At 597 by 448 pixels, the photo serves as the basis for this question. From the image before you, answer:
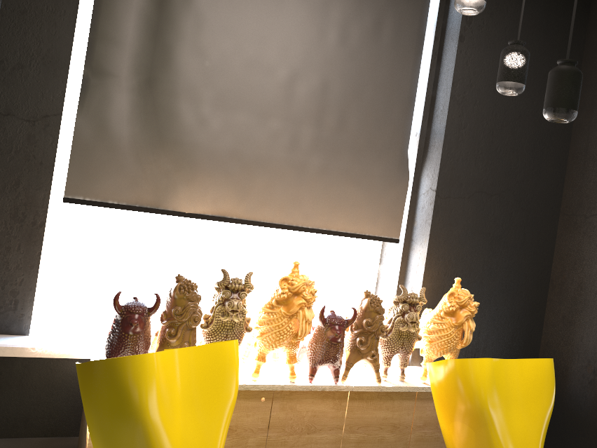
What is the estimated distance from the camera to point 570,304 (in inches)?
171

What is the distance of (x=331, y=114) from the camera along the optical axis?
398cm

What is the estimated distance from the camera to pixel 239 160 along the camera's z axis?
12.3 feet

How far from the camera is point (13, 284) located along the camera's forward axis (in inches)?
132

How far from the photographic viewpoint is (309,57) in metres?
3.88

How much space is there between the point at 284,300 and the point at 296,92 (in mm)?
1375

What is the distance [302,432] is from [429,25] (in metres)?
2.81

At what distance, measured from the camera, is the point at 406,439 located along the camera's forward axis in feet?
12.2

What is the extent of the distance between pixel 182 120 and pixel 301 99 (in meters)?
0.78

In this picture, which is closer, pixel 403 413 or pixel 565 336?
pixel 403 413

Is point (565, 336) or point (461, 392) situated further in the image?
point (565, 336)

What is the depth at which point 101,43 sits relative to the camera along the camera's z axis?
134 inches

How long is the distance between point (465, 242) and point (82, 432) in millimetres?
2619

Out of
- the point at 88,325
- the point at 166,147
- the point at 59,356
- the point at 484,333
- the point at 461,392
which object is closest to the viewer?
the point at 461,392

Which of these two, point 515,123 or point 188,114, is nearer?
point 188,114

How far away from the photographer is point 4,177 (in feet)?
10.8

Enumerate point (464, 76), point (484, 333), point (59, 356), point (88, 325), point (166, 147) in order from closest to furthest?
point (59, 356) < point (166, 147) < point (88, 325) < point (464, 76) < point (484, 333)

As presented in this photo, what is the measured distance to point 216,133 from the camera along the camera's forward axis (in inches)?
145

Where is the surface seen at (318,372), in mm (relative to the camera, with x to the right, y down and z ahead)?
(116, 858, 3640)

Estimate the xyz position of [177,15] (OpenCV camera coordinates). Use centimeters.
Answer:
(-69, -120, 351)

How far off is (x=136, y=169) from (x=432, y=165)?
75.9 inches

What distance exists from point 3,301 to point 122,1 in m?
1.76

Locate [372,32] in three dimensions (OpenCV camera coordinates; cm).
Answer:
(49, -126, 403)
